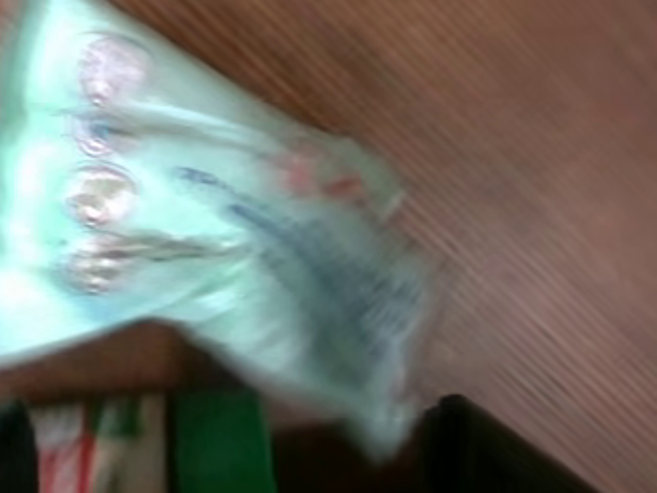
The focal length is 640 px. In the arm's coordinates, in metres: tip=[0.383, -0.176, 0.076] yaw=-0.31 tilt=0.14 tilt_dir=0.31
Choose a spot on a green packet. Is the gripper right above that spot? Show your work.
Green packet: at (166, 206)
Spot straight below the gripper: (199, 227)
Gap right in the image: about -0.008 m
Gap up in the image: about 0.007 m
Image right, in the arm's axes = (cos(yaw), sin(yaw)) = (cos(-0.31), sin(-0.31)) = (0.952, -0.305)
Image up, in the arm's axes = (-sin(yaw), cos(yaw)) = (0.305, 0.952)
Move = gap right * image right + gap up * image up = -0.008 * (0.952, -0.305) + 0.007 * (0.305, 0.952) = (-0.005, 0.009) m
New position = tip + move = (0.383, -0.176) + (-0.005, 0.009) = (0.378, -0.167) m
Length of the move = sqrt((-0.005)^2 + 0.009^2) = 0.010 m
Lined up (within 0.02 m)? 0.010 < 0.02, so yes
